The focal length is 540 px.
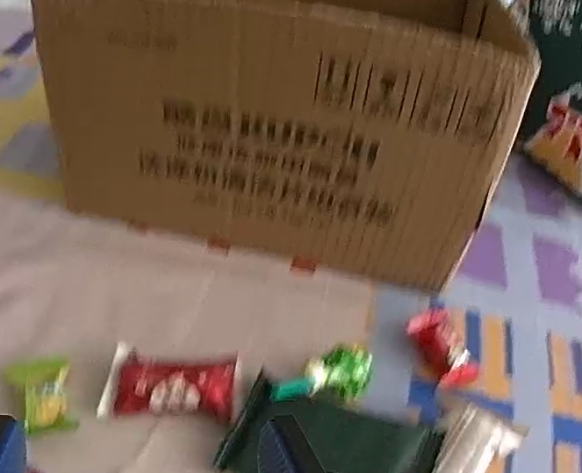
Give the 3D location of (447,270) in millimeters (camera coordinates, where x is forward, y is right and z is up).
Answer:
(292, 88, -17)

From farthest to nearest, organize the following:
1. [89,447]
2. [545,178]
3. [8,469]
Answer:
[545,178], [89,447], [8,469]

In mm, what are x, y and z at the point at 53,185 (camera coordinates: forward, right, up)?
(337, -157, 36)

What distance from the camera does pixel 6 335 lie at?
0.25m

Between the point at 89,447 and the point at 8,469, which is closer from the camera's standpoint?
the point at 8,469

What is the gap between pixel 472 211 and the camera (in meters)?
0.26

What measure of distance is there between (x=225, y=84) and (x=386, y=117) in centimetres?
7.3

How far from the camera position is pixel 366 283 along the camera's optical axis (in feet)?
1.01

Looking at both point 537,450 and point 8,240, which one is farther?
point 8,240

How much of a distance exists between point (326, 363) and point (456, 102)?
0.424 feet

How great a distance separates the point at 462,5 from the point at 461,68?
0.15 metres

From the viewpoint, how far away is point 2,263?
11.03 inches

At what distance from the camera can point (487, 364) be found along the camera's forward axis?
280 mm

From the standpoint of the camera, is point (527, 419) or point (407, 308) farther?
point (407, 308)

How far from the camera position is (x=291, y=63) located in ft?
0.73

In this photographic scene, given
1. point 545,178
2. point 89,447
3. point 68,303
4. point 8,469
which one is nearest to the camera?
point 8,469

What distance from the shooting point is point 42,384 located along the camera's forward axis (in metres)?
0.22

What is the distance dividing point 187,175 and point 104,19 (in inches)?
3.64

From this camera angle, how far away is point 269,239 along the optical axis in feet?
0.99

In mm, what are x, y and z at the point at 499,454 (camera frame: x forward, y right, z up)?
(220, 100, -93)

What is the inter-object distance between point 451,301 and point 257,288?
0.12 metres

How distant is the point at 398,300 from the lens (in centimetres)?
30.3

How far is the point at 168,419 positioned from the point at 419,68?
18.7 centimetres
